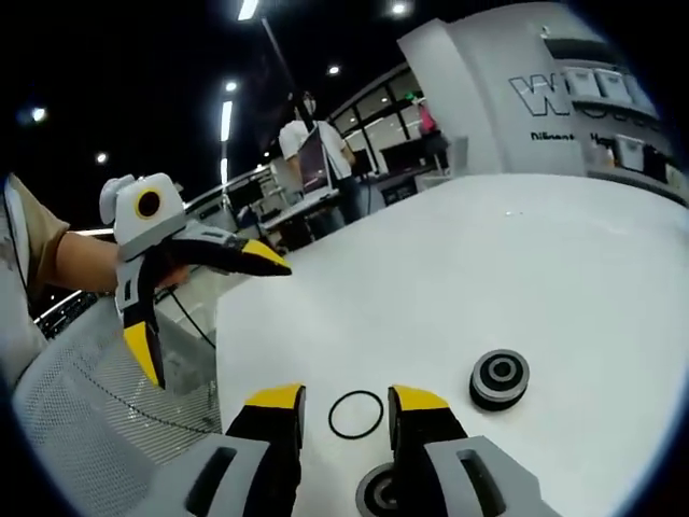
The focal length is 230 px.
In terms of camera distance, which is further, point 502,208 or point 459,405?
point 502,208

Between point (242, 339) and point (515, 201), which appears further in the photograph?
point (515, 201)

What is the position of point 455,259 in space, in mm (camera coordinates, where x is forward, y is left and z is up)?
(297, -155, 21)

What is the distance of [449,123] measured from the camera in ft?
5.431

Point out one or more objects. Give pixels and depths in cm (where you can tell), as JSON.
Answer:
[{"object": "ring", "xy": [355, 414]}, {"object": "free wheel", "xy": [500, 378], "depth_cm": 10.7}]

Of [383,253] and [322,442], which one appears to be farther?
[383,253]

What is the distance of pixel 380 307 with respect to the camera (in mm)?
262

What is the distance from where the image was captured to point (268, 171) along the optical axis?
4.118m

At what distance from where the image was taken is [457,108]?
150.8cm

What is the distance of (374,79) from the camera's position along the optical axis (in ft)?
7.632

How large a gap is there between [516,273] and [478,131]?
2048 millimetres

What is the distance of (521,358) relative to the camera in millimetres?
112

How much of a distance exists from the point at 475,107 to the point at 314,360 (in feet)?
7.483

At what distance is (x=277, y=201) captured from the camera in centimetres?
382.2

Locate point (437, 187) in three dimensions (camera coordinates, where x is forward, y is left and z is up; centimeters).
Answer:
(81.1, -36.1, 34.2)

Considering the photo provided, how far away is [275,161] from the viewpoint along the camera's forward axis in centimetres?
407.2

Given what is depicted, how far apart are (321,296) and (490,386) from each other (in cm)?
26.4

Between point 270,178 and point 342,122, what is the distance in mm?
1769
